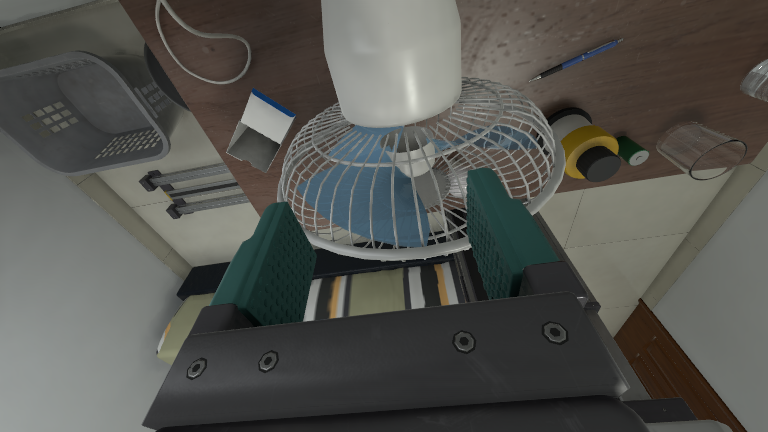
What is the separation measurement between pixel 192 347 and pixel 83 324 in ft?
6.327

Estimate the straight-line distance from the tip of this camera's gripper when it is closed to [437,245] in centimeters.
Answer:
6.4

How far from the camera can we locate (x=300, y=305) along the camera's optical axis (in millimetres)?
119

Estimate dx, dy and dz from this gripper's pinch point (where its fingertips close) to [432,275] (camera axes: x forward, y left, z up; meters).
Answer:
(1.377, -0.260, -0.317)

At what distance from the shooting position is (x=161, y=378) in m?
1.666

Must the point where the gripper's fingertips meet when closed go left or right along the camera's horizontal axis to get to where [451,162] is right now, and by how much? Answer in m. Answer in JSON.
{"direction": "right", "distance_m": 0.138}

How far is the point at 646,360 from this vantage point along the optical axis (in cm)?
239.8

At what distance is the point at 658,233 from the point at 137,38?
294.5 cm

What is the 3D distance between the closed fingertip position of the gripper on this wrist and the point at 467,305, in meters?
0.073

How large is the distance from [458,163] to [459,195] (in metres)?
0.074

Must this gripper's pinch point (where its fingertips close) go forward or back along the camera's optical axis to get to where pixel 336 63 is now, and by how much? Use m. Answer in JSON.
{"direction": "forward", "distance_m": 0.067}

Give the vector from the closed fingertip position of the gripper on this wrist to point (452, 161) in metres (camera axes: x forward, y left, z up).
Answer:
(0.443, -0.140, 0.112)

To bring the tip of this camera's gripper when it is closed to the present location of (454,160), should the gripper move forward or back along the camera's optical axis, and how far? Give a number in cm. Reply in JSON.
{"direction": "forward", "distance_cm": 44.2}

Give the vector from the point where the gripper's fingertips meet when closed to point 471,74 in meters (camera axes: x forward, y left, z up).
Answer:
(0.350, -0.150, 0.242)

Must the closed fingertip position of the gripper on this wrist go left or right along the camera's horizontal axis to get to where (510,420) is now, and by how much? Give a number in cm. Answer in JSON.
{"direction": "right", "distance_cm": 2.2}

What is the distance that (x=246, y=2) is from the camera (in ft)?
1.353

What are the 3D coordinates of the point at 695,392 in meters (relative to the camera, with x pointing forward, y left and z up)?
(1.987, -2.191, -1.242)

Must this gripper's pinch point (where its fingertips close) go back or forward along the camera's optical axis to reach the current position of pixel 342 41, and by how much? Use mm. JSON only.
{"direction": "forward", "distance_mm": 53}

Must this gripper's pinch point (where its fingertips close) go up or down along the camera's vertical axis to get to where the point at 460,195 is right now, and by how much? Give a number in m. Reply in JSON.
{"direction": "up", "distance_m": 0.039}

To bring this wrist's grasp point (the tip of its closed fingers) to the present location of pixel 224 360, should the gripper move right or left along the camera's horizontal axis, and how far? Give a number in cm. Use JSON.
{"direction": "left", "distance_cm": 3.6}
